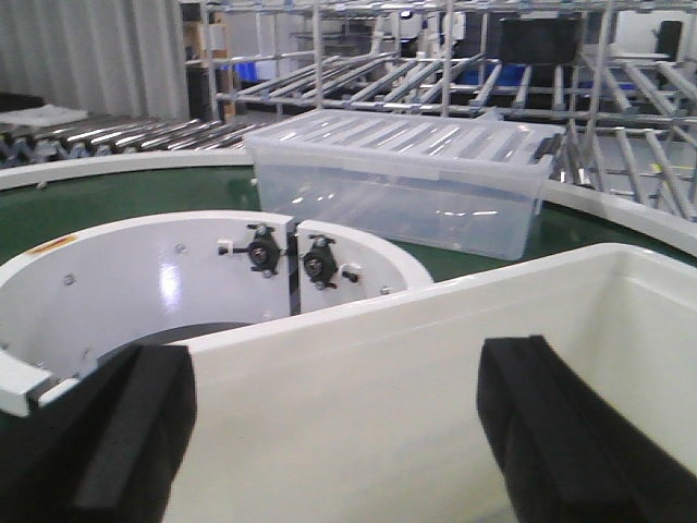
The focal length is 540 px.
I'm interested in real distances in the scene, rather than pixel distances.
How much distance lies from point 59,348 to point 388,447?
2.283ft

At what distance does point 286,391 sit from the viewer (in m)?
0.316

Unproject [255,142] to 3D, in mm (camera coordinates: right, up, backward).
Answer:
(-163, 188, -1042)

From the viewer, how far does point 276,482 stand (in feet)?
1.088

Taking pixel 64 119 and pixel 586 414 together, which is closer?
pixel 586 414

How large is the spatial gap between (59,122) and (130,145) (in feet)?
1.775

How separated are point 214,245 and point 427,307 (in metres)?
0.735

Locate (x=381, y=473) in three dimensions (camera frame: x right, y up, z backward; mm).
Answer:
(29, -160, -366)

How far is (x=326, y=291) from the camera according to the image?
97.9cm

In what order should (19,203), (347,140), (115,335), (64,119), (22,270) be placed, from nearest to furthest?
(22,270)
(115,335)
(347,140)
(19,203)
(64,119)

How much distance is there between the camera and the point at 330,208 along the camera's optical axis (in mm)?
1044

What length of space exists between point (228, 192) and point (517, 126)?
2.191 ft

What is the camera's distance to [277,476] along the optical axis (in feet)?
1.085

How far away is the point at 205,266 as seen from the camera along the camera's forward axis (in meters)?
1.021

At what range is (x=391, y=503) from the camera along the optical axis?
0.378 metres

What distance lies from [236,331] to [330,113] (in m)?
1.059

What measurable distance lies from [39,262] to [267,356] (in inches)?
26.65

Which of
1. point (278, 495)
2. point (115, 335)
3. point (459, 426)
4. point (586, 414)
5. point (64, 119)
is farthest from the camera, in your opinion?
point (64, 119)

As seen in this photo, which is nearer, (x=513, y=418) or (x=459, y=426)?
(x=513, y=418)

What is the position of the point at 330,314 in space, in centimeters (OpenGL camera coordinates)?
(-0.5, -4.6, -32.1)

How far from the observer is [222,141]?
194.8cm

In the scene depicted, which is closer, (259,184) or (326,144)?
(326,144)

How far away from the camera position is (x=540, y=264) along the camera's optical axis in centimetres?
39.0
